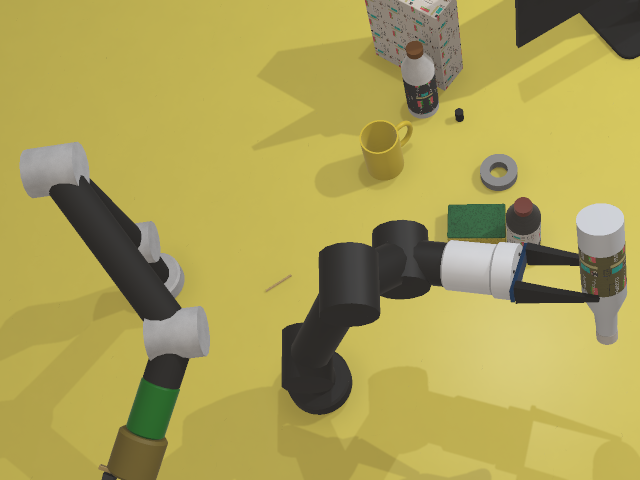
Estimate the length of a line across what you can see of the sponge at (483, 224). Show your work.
True size ≈ 9.9 cm
Endpoints: (447, 224), (505, 224)
Apparent size = 505 - 447 = 58 px
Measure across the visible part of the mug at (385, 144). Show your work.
True size ≈ 10.9 cm
Endpoints: (384, 180), (386, 121)
Apparent size = sqrt((386 - 384)^2 + (180 - 121)^2) = 59 px
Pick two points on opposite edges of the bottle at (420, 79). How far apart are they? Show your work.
True size ≈ 5.9 cm
Endpoints: (403, 82), (435, 77)
Apparent size = sqrt((435 - 403)^2 + (82 - 77)^2) = 32 px
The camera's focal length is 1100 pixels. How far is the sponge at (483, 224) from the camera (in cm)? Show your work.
Depth = focal length * true size / apparent size = 1100 * 9.9 / 58 = 187.8 cm
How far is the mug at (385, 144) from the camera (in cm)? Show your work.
Depth = focal length * true size / apparent size = 1100 * 10.9 / 59 = 203.2 cm
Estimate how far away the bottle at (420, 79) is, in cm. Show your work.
Depth = focal length * true size / apparent size = 1100 * 5.9 / 32 = 202.8 cm
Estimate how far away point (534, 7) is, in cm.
188.1
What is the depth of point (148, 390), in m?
1.496
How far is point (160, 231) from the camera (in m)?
2.044
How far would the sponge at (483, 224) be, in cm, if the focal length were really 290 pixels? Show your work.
Depth = focal length * true size / apparent size = 290 * 9.9 / 58 = 49.5 cm
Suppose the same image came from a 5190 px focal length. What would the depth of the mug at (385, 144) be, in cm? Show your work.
Depth = focal length * true size / apparent size = 5190 * 10.9 / 59 = 958.8 cm
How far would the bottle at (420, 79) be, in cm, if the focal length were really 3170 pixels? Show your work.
Depth = focal length * true size / apparent size = 3170 * 5.9 / 32 = 584.5 cm
